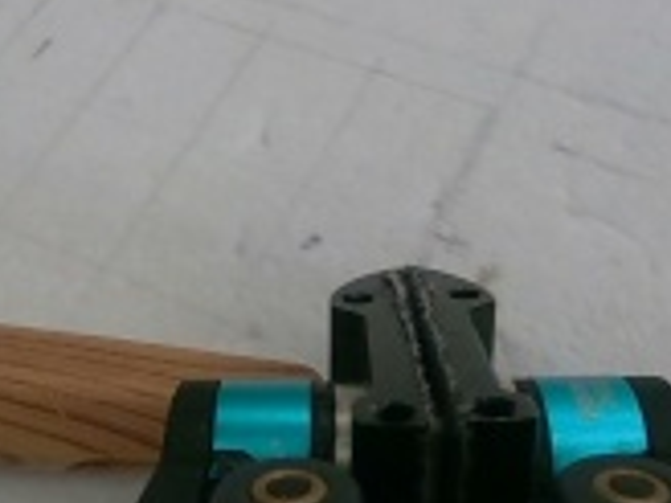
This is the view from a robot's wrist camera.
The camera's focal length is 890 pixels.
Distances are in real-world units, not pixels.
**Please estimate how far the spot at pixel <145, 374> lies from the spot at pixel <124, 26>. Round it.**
8 centimeters

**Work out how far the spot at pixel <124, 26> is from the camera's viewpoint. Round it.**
15 centimeters

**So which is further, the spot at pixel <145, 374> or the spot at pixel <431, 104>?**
The spot at pixel <431, 104>

